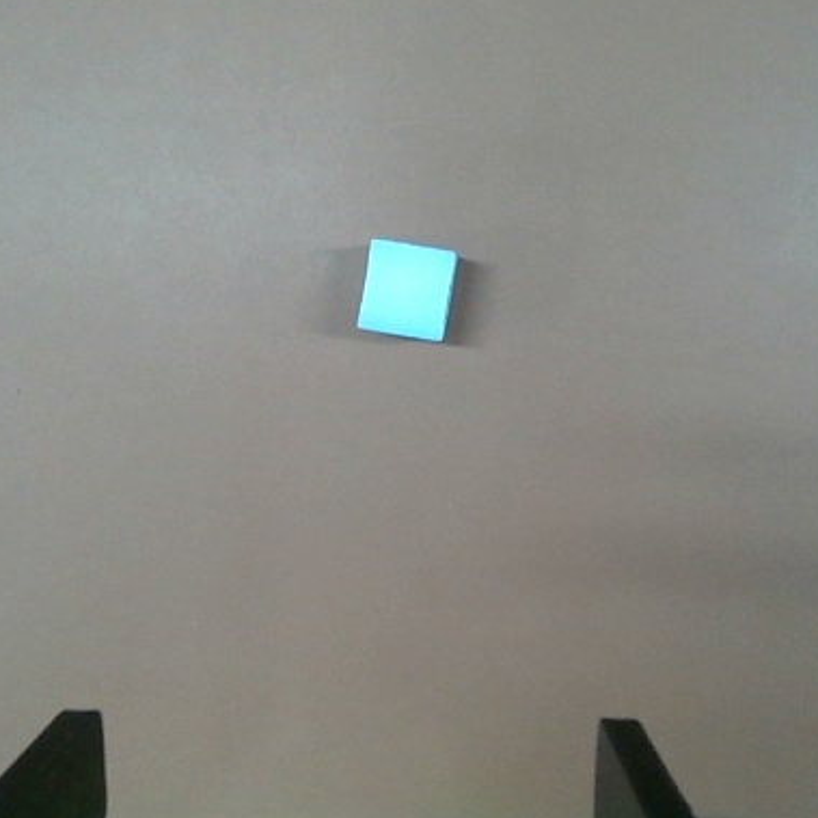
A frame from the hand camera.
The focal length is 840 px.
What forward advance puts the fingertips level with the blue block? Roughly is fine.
42 cm
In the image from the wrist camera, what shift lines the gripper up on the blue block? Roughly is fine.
1 cm right, 14 cm up
